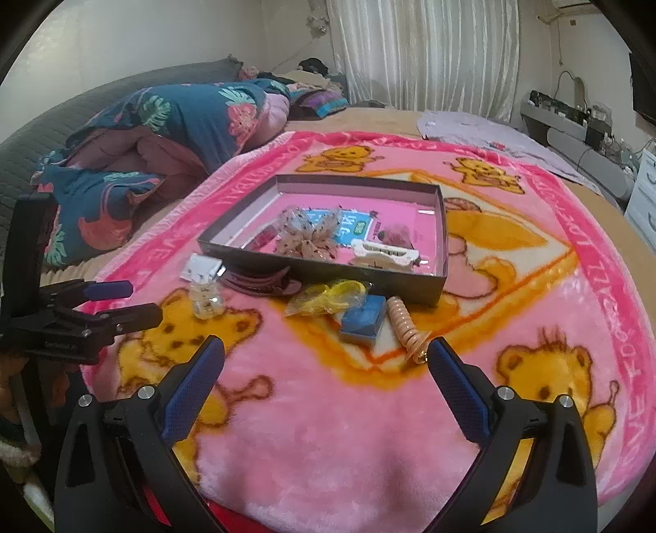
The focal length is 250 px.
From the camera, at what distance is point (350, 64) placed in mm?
2023

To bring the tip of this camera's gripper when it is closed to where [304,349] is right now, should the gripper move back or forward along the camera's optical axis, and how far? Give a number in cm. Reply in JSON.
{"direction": "forward", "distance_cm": 8.1}

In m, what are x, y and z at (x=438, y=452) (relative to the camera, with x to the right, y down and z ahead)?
(0.082, 0.132, 0.132)

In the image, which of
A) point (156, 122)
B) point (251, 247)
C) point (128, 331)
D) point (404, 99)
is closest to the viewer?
point (128, 331)

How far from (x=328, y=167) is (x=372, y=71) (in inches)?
96.21

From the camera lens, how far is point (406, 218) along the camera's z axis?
35.9 centimetres

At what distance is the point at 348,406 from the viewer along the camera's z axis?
168 mm

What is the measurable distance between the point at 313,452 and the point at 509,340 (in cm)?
20.1

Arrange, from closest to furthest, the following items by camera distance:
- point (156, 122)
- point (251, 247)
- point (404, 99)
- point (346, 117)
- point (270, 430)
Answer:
1. point (270, 430)
2. point (251, 247)
3. point (156, 122)
4. point (346, 117)
5. point (404, 99)

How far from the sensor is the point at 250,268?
0.939ft

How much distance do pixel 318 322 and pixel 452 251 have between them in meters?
0.20

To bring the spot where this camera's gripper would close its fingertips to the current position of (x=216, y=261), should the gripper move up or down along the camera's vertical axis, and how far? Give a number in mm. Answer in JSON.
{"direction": "up", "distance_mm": 46}

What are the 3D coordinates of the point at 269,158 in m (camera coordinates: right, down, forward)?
(-0.155, -0.310, 0.646)

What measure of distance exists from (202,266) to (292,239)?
123 millimetres

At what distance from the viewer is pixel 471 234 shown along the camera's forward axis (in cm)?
32.2

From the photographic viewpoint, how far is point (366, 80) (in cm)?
212.1

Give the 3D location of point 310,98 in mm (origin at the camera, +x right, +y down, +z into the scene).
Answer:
(-86, -970, 1184)

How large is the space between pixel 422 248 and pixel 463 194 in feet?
0.72

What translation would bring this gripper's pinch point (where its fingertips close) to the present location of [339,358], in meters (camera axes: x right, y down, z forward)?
(0.011, 0.038, 0.072)

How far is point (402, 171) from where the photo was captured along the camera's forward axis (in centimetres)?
50.6

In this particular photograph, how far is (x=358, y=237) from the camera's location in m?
0.33

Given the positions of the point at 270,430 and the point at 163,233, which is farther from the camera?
the point at 163,233

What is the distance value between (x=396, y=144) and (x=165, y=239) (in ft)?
2.17

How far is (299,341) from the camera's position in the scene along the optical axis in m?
0.22

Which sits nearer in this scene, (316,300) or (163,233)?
(316,300)

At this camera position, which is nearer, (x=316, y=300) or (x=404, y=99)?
(x=316, y=300)

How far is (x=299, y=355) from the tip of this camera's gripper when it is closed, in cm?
8.8
